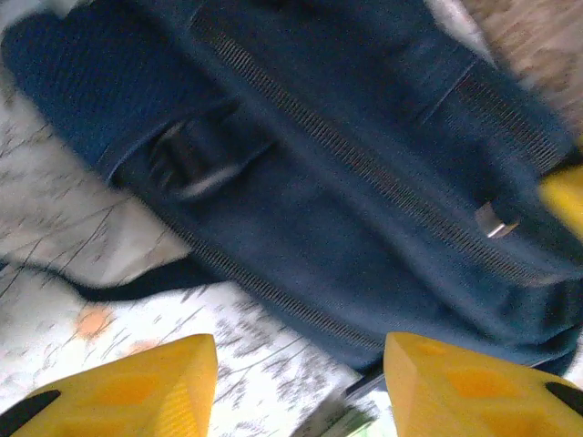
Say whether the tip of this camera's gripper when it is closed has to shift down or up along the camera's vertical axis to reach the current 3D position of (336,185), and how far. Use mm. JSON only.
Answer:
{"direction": "up", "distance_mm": 47}

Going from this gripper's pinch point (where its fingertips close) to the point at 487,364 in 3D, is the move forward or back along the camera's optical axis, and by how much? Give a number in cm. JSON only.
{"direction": "back", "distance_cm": 2.3}

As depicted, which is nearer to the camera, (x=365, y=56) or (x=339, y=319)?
(x=365, y=56)

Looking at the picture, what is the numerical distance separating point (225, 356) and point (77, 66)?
6.50 inches

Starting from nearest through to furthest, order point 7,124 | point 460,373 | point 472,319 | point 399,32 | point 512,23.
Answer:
1. point 460,373
2. point 399,32
3. point 472,319
4. point 7,124
5. point 512,23

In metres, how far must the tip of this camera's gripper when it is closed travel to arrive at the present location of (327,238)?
0.064

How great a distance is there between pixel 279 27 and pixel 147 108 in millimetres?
63

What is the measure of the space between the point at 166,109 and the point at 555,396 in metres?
0.152

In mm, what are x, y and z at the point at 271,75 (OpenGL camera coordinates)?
(-9, 53, -130)

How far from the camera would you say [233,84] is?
0.458 feet

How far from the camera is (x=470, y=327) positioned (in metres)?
0.143

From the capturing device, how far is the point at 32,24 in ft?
0.473

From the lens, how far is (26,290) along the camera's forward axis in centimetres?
17.7

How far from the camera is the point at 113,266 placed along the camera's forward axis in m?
0.198

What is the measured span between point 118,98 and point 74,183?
0.272 ft

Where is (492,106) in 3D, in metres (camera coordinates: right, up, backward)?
(0.063, 0.036, -0.113)

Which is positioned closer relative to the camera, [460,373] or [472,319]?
[460,373]

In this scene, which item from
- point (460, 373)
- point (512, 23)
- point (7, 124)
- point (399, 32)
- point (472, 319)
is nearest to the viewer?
point (460, 373)

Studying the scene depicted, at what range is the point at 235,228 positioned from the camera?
0.499 feet

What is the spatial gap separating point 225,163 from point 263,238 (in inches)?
1.39

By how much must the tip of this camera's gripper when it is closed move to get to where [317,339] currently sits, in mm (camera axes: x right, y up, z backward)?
(9, -22, -72)

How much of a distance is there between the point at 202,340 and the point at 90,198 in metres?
0.159

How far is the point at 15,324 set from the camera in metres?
0.171

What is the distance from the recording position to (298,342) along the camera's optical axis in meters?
0.226

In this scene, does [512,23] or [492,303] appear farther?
[512,23]

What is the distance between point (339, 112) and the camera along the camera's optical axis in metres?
0.124

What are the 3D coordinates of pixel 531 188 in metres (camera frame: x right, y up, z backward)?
(0.083, 0.011, -0.122)
